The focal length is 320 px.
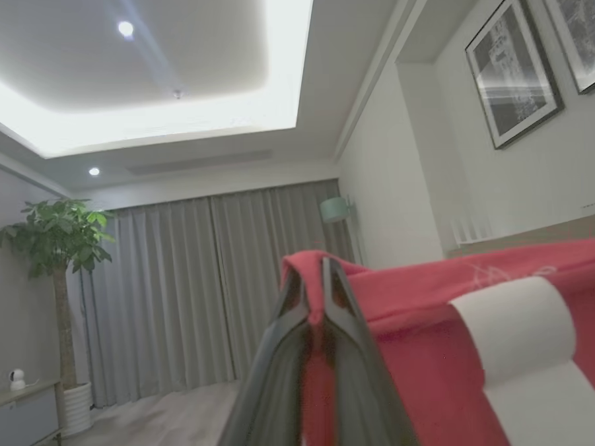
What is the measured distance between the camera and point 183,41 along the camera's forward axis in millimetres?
2211

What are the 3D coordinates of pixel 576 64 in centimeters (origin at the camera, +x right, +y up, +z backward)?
(105.5, 60.5, -116.0)

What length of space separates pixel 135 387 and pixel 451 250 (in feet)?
10.821

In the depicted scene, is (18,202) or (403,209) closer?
(403,209)

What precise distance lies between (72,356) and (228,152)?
7.514ft

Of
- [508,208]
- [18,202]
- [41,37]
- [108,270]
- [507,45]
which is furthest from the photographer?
[108,270]

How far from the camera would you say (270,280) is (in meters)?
3.592

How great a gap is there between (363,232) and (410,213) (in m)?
1.106

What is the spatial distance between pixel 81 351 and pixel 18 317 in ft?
3.016

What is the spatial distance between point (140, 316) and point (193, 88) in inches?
91.81

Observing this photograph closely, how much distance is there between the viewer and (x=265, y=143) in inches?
130.96

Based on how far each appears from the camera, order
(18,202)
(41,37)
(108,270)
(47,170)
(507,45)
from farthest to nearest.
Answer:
(108,270) > (47,170) > (18,202) > (41,37) > (507,45)

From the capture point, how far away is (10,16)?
1823 millimetres

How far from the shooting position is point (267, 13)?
2091 mm

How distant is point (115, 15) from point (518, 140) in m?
2.306

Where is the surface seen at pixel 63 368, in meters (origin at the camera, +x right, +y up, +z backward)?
(-1.913, -1.189, -2.609)

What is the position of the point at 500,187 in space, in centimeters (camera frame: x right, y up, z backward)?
(108.0, 19.3, -166.9)

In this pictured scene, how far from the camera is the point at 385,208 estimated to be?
2.605 m

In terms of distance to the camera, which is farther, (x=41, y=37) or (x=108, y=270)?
(x=108, y=270)

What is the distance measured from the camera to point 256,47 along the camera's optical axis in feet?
7.749

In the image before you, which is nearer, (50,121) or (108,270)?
(50,121)

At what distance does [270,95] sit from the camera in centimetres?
291.8

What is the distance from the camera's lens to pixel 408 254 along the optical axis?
2.320 m
